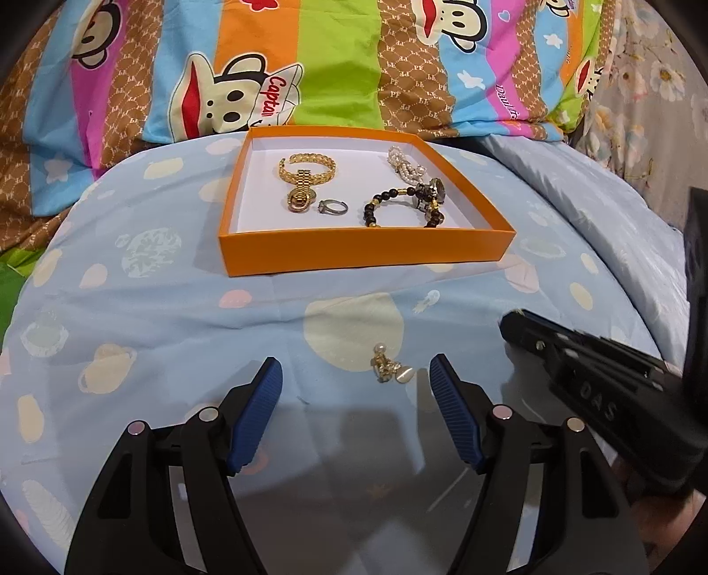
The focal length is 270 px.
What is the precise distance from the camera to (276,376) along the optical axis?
0.355ft

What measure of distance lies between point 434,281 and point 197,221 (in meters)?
0.181

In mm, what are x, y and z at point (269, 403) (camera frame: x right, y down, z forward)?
(-33, 46, 97)

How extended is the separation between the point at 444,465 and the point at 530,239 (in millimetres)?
240

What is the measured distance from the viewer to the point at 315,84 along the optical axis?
347mm

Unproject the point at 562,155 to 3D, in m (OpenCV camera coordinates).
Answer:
(0.553, -0.349, 0.499)

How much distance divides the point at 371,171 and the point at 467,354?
0.696 ft

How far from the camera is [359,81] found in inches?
14.23

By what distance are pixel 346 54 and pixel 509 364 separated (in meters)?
0.482

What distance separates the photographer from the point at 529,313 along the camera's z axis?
144 mm

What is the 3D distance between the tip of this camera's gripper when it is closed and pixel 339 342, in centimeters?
1.2

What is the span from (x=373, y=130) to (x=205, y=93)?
26.0 cm

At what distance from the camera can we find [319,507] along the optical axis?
84mm

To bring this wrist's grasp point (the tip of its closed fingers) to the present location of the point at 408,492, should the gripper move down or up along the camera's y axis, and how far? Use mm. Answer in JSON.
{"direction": "down", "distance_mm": 55}

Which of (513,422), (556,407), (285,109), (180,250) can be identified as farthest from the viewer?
(285,109)

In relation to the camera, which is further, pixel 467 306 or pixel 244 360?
pixel 467 306

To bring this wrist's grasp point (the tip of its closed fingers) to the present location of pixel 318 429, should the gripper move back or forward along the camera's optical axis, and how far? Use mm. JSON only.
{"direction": "back", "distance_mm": 23}

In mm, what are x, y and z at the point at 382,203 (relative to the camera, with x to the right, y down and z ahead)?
(25, -74, 232)

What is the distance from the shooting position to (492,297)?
0.175m

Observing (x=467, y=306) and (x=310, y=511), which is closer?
(x=310, y=511)

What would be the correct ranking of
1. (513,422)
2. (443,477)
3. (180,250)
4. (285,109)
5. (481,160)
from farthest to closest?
(481,160) > (285,109) > (180,250) > (443,477) > (513,422)

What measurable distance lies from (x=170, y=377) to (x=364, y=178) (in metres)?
0.240

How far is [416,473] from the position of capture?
0.098 metres

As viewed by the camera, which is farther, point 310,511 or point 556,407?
point 556,407

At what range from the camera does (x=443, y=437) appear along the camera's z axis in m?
0.110

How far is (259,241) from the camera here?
0.139 m

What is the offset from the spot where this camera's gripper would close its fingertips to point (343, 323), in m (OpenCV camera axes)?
(-0.005, -0.015, 0.014)
